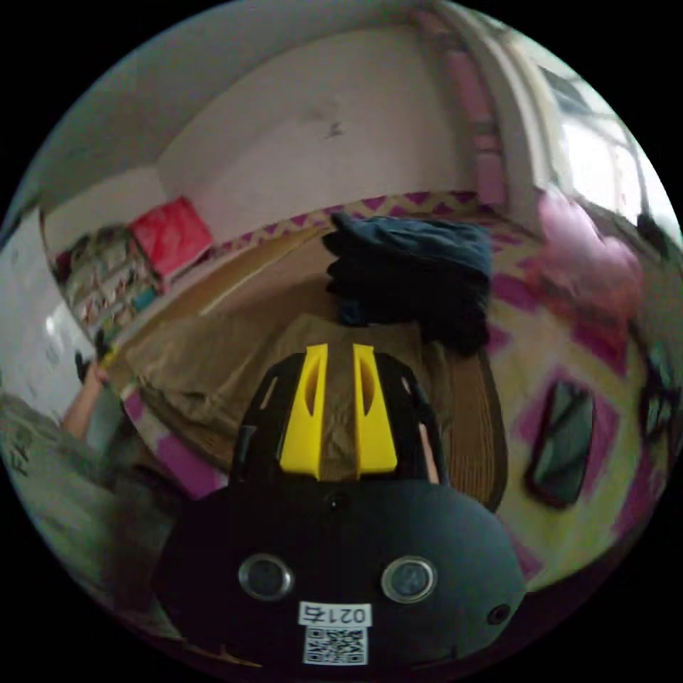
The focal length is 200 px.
Give the 3D distance separating the khaki pants at (213, 363) and point (414, 339). Answer: 59.2 cm
need distance point (519, 348) to point (179, 250) Answer: 405.7 cm
The khaki pants at (213, 363) nearer to the lens than point (450, 459)? True or false? Answer: false
how far between point (319, 166) and point (462, 252) Answer: 249.0 cm
